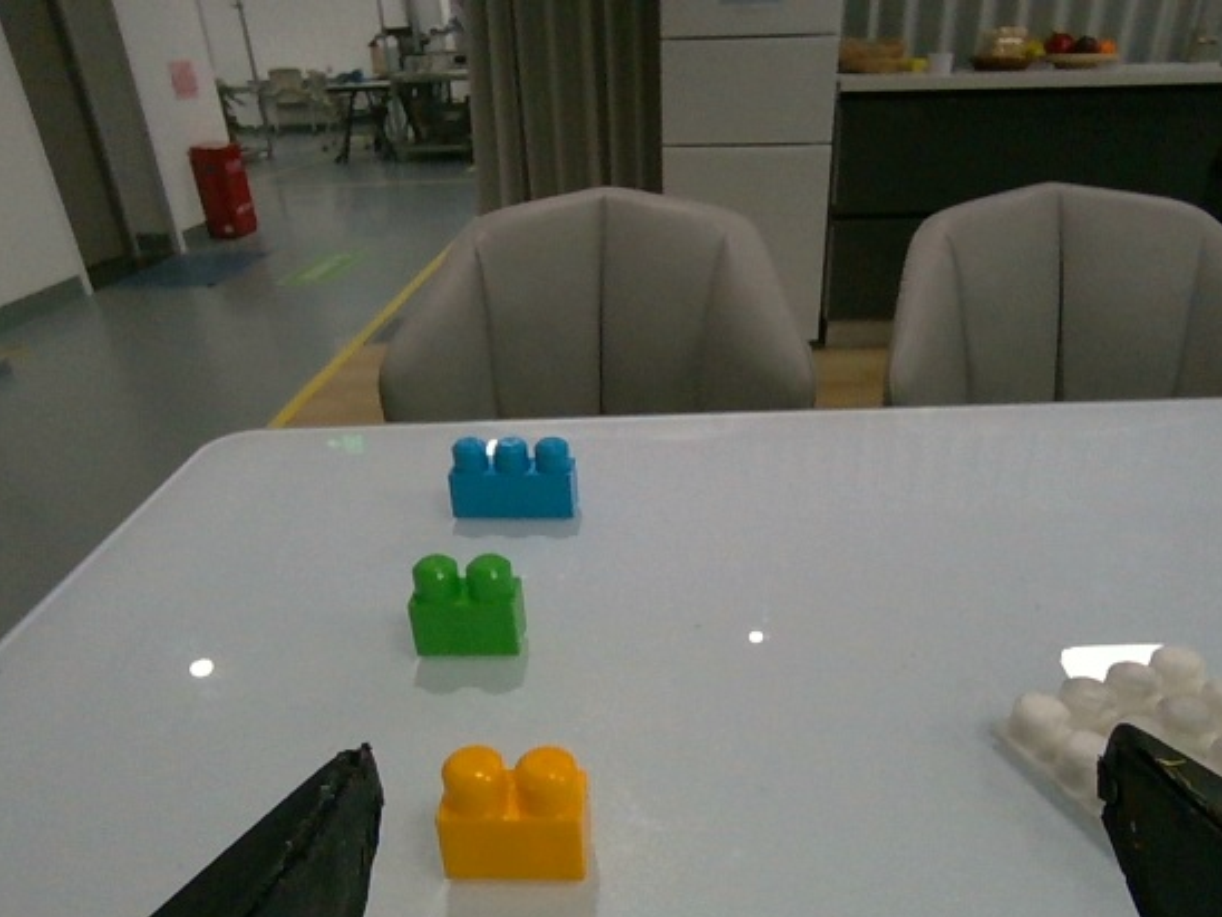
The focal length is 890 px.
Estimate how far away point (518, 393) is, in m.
1.056
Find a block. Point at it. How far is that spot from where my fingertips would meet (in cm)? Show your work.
Where the fingertips would meet: at (712, 736), depth ≈ 10.2 cm
Block: at (509, 824), depth ≈ 38.7 cm
Ahead = object depth - fingertip depth = 38.7 - 10.2 = 28.5 cm
Right of the fingertips ≈ -6.3 cm
Down from the fingertips ≈ 9.9 cm
Distance = √(ahead² + right² + down²) = √(28.5² + (-6.3)² + 9.9²) = 30.8 cm
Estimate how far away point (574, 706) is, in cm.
51.1
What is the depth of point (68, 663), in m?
0.571
